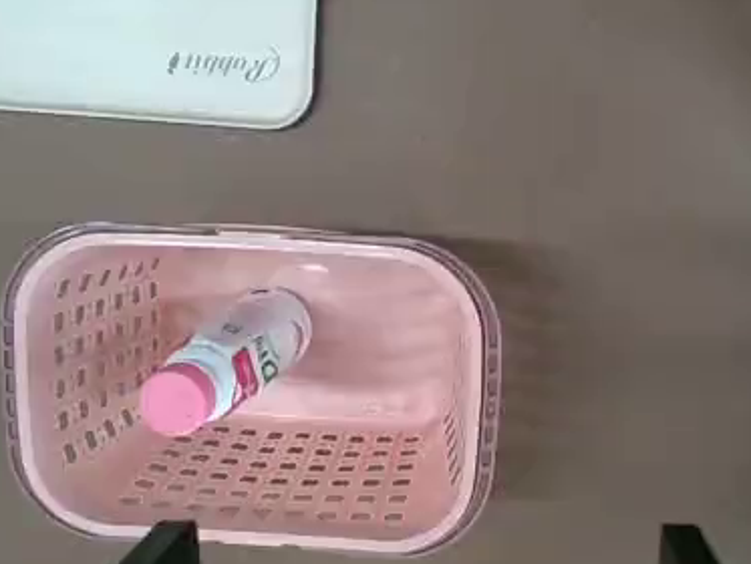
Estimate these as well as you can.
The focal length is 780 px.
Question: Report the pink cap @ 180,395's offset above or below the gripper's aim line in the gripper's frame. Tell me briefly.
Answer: Move the gripper 4.8 cm down.

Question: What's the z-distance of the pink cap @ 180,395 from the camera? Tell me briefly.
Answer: The pink cap @ 180,395 is at a depth of 43.3 cm.

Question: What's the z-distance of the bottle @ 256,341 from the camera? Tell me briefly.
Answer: The bottle @ 256,341 is at a depth of 51.1 cm.

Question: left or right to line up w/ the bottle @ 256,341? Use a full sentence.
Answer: To reach the bottle @ 256,341, the hand has to go left.

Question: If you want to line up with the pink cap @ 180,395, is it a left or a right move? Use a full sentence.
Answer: In the photo, the pink cap @ 180,395 is found to the left of the gripper.

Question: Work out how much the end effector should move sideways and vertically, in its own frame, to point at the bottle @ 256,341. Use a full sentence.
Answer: It's 14.2 cm left and 3.4 cm down in the gripper's frame.

